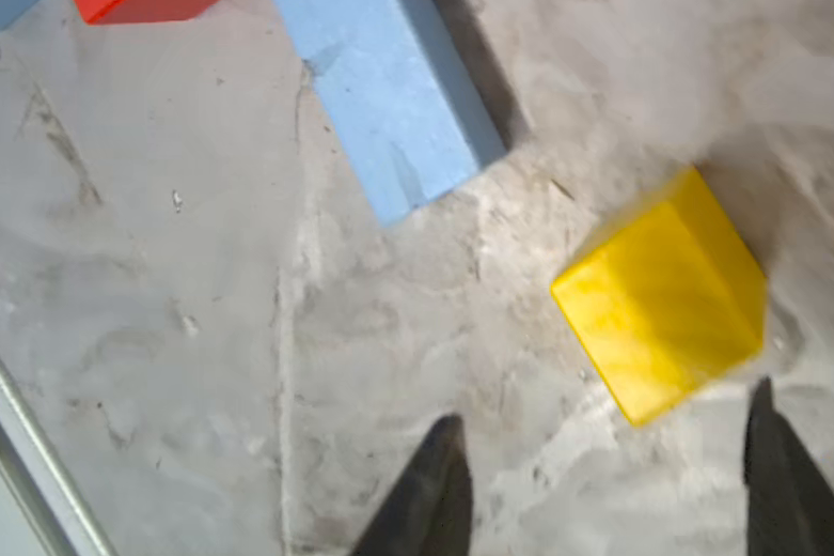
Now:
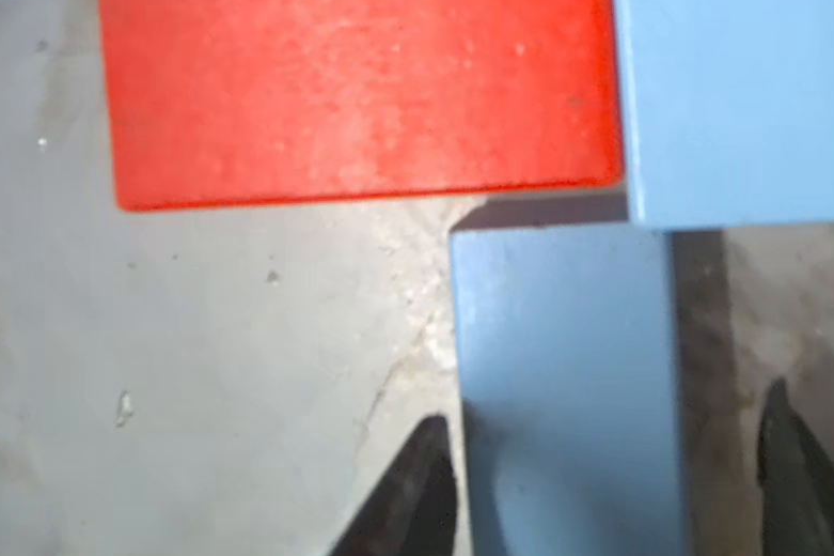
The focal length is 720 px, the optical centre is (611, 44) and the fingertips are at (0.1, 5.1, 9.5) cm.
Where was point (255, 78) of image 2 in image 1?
out of view
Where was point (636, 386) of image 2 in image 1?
[376, 0]
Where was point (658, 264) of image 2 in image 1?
out of view
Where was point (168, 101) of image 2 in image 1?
out of view
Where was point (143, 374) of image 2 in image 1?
[179, 176]
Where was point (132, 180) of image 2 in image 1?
[86, 5]
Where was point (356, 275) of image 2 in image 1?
[259, 55]
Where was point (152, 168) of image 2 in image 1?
out of view
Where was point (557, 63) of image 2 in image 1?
out of view
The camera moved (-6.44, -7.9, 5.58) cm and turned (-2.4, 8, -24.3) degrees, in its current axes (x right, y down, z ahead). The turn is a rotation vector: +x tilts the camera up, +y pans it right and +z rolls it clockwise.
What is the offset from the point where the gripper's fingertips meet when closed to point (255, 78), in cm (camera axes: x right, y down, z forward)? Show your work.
In image 1: out of view, so can't triangulate
Estimated depth ~ 8.0 cm
Right of the camera = (x - centre x) * depth / focal length = (255 - 611) * 8.0 / 720 = -4.0 cm
Down from the camera = (y - centre y) * depth / focal length = (78 - 44) * 8.0 / 720 = 0.4 cm
From the fingertips = (right, down, depth) - fingertips = (-4.0, 0.4, 8.0) - (0.1, 5.1, 9.5) = (-4.1, -4.7, -1.5) cm
Is that point where the fingertips would close? no
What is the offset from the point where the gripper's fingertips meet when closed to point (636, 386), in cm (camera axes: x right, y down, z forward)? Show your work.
In image 1: (376, 0)
Lens distortion: small
With the camera's turn undone = (376, 0) rotated by (2.4, -8, 24.3) degrees = (309, -153)
Shift in y = -153 - 386 = -539 px
Pixels from centre = -153 - 44 = -197 px
Depth = (focal length * move down - pixels from centre * move ahead) / shift = (720 * (-7.9) - (-197) * 5.58) / (-539) = (-5688 - (-1099.26)) / (-539) = -4588.74 / (-539) = 8.5 cm
Right of the camera ~ 0.3 cm
Down from the camera ~ 3.8 cm
From the fingertips = (right, down, depth) - fingertips = (0.3, 3.8, 8.5) - (0.1, 5.1, 9.5) = (0.2, -1.3, -1.0) cm
Is that point where the fingertips would close? maybe
